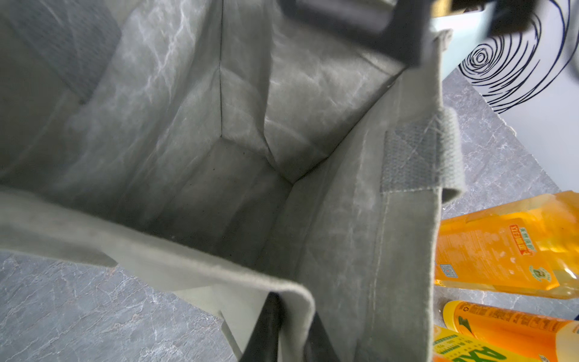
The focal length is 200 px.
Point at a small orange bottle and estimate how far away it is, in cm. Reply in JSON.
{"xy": [507, 248], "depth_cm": 22.0}
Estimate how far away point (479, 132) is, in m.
0.48
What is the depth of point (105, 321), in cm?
27.8
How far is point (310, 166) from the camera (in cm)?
27.4
